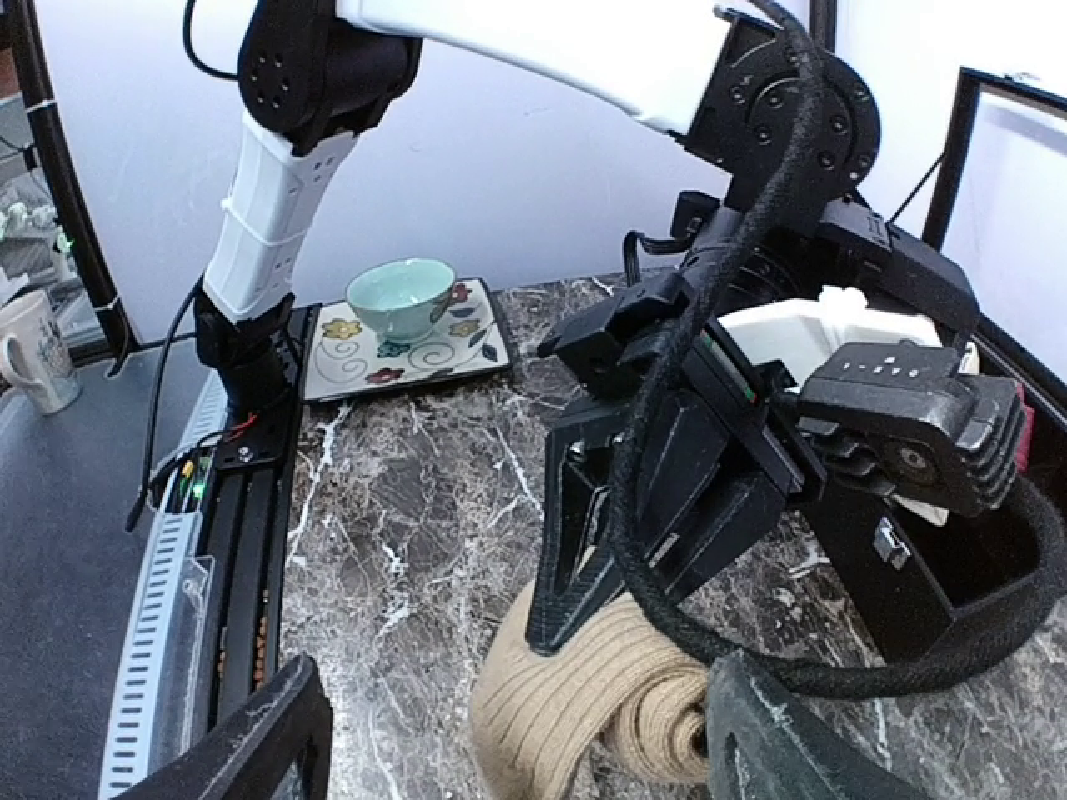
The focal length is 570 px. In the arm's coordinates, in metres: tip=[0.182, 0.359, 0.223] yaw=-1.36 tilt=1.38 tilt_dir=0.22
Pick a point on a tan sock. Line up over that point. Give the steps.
Tan sock: pixel (621, 684)
Where the gripper would land: (529, 761)
Gap right in the picture ≈ 0.021 m
Gap up in the picture ≈ 0.012 m
Picture right, in the arm's axes = (cos(yaw), sin(yaw)) = (cos(-1.36), sin(-1.36)) = (0.209, -0.978)
Picture up, in the arm's axes = (-sin(yaw), cos(yaw)) = (0.978, 0.209)
Move = gap right × picture right + gap up × picture up = 0.021 × (0.209, -0.978) + 0.012 × (0.978, 0.209) = (0.016, -0.018) m
Target = tip + move = (0.182, 0.359) + (0.016, -0.018) = (0.198, 0.341) m
Length of the move = √(0.016² + (-0.018)²) = 0.024 m
Lined up before moving (within 0.02 m)? 0.024 ≥ 0.02, so no
